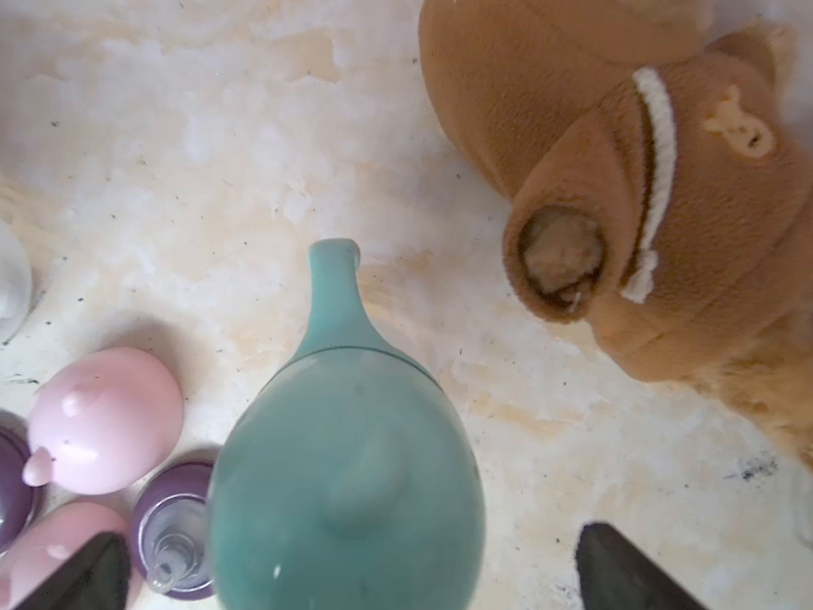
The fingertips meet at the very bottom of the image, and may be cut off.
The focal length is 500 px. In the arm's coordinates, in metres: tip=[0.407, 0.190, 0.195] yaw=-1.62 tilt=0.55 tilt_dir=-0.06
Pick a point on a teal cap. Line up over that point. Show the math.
Teal cap: pixel (346, 529)
Where the gripper would land: (350, 572)
Offset right in the picture ≈ 0.000 m
Offset up in the picture ≈ 0.009 m
Picture right, in the arm's axes = (cos(yaw), sin(yaw)) = (cos(-1.62), sin(-1.62)) = (-0.049, -0.999)
Picture up, in the arm's axes = (-sin(yaw), cos(yaw)) = (0.999, -0.049)
Move = offset right × picture right + offset up × picture up = 0.000 × (-0.049, -0.999) + 0.009 × (0.999, -0.049) = (0.009, 0.000) m
New position = tip + move = (0.407, 0.190) + (0.009, 0.000) = (0.416, 0.190) m
Distance to move = √(0.009² + 0.000²) = 0.009 m
Lined up already (within 0.02 m)? 0.009 < 0.02, so yes
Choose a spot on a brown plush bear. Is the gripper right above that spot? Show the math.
Brown plush bear: pixel (628, 162)
Where the gripper would land: (350, 572)
Offset right in the picture ≈ 0.101 m
Offset up in the picture ≈ 0.102 m
Picture right, in the arm's axes = (cos(yaw), sin(yaw)) = (cos(-1.62), sin(-1.62)) = (-0.049, -0.999)
Picture up, in the arm's axes = (-sin(yaw), cos(yaw)) = (0.999, -0.049)
Move = offset right × picture right + offset up × picture up = 0.101 × (-0.049, -0.999) + 0.102 × (0.999, -0.049) = (0.097, -0.106) m
New position = tip + move = (0.407, 0.190) + (0.097, -0.106) = (0.504, 0.084) m
Distance to move = √(0.097² + (-0.106)²) = 0.144 m
Lined up (within 0.02 m)? 0.144 ≥ 0.02, so no
